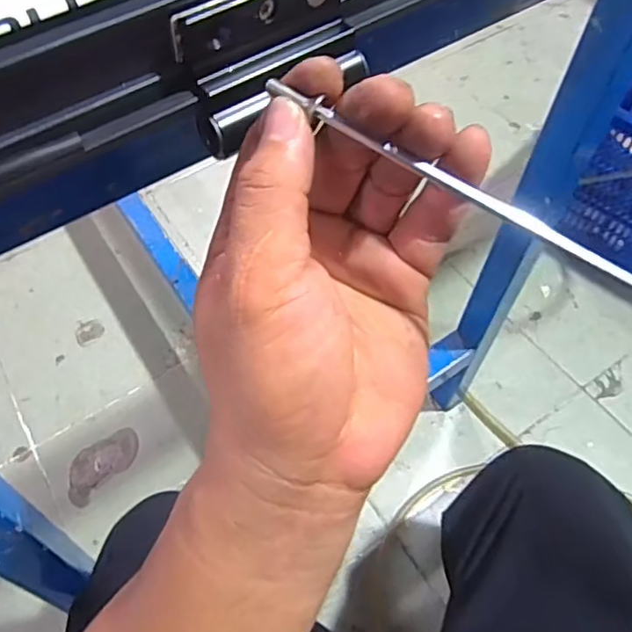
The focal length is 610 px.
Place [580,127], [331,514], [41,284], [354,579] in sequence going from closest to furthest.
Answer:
[331,514], [580,127], [354,579], [41,284]

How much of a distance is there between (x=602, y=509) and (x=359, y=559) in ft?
1.215

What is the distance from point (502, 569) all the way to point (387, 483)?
372 mm

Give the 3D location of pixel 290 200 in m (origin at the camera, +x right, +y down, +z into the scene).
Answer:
(-0.009, -0.037, 0.190)

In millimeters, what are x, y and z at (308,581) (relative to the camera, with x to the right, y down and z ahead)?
(-5, 94, 238)

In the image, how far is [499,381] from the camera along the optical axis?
1076 mm

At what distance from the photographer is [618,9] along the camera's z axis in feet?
1.498

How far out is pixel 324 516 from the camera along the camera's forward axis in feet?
0.730

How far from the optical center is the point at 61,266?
1130mm

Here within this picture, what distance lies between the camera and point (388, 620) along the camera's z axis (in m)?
0.886

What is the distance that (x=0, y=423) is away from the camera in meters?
0.987

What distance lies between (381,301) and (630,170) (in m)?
1.015

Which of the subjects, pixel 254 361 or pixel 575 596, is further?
pixel 575 596

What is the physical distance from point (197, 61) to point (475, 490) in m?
0.625

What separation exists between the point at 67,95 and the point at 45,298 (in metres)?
0.984

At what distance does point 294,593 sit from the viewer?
0.239 meters

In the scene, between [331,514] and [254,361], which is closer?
[254,361]

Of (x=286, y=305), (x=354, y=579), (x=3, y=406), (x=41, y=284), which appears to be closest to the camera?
(x=286, y=305)

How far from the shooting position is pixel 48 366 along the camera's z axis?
3.427 ft

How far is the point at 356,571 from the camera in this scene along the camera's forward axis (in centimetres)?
90.7

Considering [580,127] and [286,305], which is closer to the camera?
[286,305]

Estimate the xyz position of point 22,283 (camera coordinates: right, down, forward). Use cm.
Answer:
(-56.5, -6.3, 111.0)

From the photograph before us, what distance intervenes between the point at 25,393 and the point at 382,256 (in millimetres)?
961
